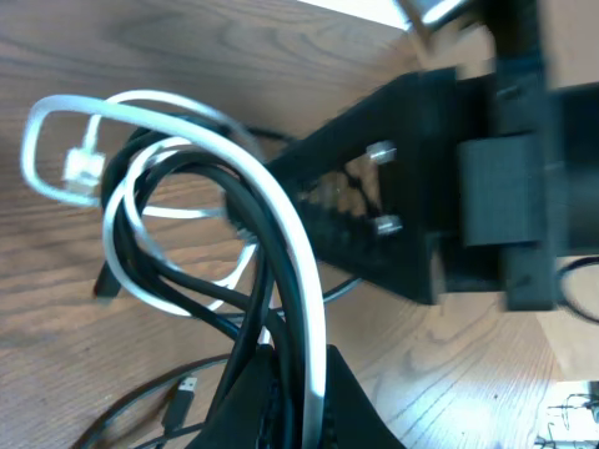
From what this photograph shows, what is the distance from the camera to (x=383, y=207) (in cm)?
12.3

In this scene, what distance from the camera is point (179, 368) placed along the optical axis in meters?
0.32

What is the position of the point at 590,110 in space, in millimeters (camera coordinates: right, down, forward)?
(82, -32, 113)

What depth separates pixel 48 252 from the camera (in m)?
0.28

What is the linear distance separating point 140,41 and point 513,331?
2.495ft

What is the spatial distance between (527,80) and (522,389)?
75.3 centimetres

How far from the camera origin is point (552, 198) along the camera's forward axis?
0.314 ft

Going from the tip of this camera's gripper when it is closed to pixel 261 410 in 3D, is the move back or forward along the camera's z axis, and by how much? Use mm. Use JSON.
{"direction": "back", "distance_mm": 30}

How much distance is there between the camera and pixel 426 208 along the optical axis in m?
0.11

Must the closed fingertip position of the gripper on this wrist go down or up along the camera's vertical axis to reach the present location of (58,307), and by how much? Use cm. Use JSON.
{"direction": "down", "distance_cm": 2.3}

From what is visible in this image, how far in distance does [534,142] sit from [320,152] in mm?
59

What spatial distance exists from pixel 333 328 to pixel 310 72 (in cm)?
36.2

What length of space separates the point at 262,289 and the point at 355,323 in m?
0.39

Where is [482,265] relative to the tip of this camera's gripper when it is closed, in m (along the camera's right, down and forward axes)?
(0.052, -0.022, 0.018)

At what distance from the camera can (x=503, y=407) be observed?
0.63m

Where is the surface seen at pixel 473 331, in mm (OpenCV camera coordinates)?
(281, 172, 650)

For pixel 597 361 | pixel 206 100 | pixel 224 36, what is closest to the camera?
pixel 206 100

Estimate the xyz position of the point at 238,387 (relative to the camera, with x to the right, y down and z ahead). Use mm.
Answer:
(-11, 29, 72)

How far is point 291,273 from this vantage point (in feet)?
0.29

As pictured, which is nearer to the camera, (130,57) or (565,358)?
(130,57)

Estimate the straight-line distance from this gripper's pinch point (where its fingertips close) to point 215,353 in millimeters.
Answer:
269

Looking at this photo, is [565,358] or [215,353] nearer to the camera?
[215,353]

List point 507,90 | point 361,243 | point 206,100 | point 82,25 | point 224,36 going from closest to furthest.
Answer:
point 507,90
point 361,243
point 82,25
point 206,100
point 224,36

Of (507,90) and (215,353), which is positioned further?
(215,353)

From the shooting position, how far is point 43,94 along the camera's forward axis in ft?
1.05

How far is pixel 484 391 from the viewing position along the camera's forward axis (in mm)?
611
